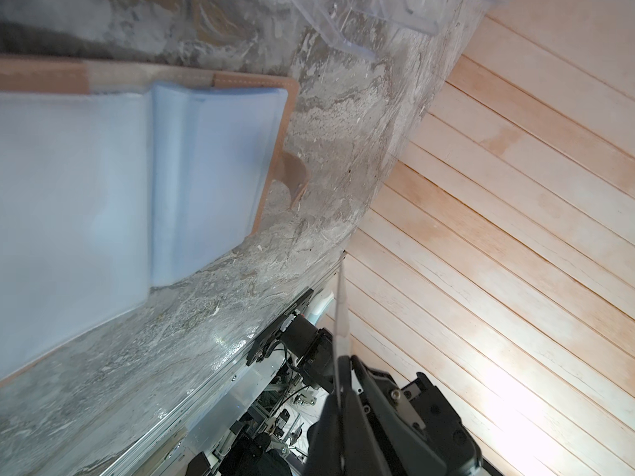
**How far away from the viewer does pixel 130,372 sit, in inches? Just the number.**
7.7

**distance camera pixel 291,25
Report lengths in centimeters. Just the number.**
13.3

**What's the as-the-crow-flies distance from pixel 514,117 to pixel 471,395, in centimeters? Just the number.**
69.8

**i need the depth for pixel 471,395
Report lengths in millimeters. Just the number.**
763

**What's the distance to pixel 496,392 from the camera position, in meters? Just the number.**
0.729

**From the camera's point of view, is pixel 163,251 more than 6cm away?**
Yep

